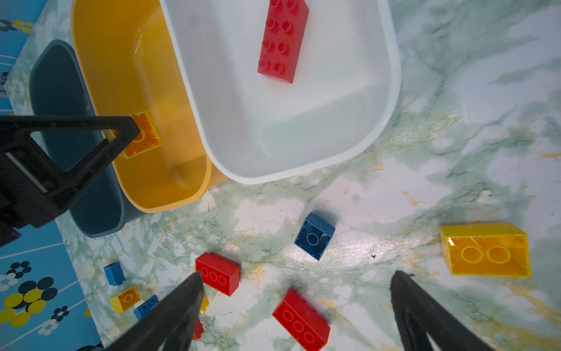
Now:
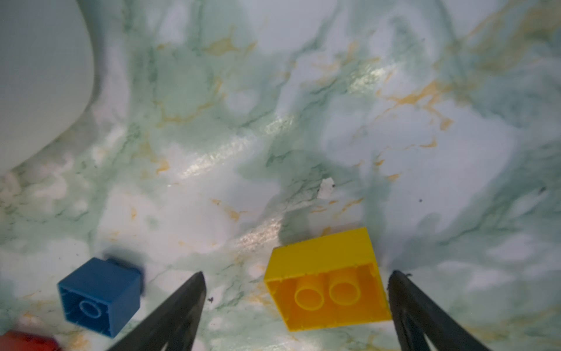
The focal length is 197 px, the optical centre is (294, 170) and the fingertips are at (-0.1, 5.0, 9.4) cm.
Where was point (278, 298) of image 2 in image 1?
[450, 250]
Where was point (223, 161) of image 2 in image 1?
[419, 171]
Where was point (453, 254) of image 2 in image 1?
out of view
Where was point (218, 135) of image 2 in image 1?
[421, 157]
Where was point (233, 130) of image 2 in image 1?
[432, 156]
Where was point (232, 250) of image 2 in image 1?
[404, 224]
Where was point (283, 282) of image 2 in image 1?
[458, 240]
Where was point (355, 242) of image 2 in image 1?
[507, 226]
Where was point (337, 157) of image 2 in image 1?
[496, 179]
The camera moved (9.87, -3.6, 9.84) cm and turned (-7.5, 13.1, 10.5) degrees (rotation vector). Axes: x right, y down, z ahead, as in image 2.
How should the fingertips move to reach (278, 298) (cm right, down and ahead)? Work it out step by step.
In image 1: (450, 250)
Lens distortion: small
With the camera's turn undone = (450, 250) rotated by (7.5, -13.1, -10.5) degrees = (391, 192)
Shift in x = 391 − 278 = 113 px
Pixels from centre = 391 − 294 = 97 px
Depth = (focal length × move right − pixels from centre × move ahead) ÷ shift = (197 × 9.87 − 97 × 9.84) ÷ 113 = (1944.39 − 954.48) ÷ 113 = 989.91 ÷ 113 = 8.8 cm
Right of the camera ≈ -0.7 cm
Down from the camera ≈ 5.3 cm
From the fingertips = (right, down, depth) − fingertips = (-0.7, 5.3, 8.8) − (-0.1, 5.0, 9.4) = (-0.6, 0.3, -0.6) cm
Would the fingertips close on that exact spot? yes
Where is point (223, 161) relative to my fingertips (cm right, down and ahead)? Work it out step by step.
In image 1: (419, 171)
Lens distortion: small
With the camera's turn undone = (419, 171) rotated by (7.5, -13.1, -10.5) degrees = (360, 129)
Shift in x = 360 − 223 = 137 px
Pixels from centre = 360 − 294 = 66 px
Depth = (focal length × move right − pixels from centre × move ahead) ÷ shift = (197 × 9.87 − 66 × 9.84) ÷ 137 = (1944.39 − 649.44) ÷ 137 = 1294.95 ÷ 137 = 9.5 cm
Right of the camera = (x − centre x) × depth ÷ focal length = (223 − 294) × 9.5 ÷ 197 = -3.4 cm
Down from the camera = (y − centre y) × depth ÷ focal length = (161 − 170) × 9.5 ÷ 197 = -0.4 cm
From the fingertips = (right, down, depth) − fingertips = (-3.4, -0.4, 9.5) − (-0.1, 5.0, 9.4) = (-3.3, -5.4, 0.1) cm
Would the fingertips close on that exact spot? no
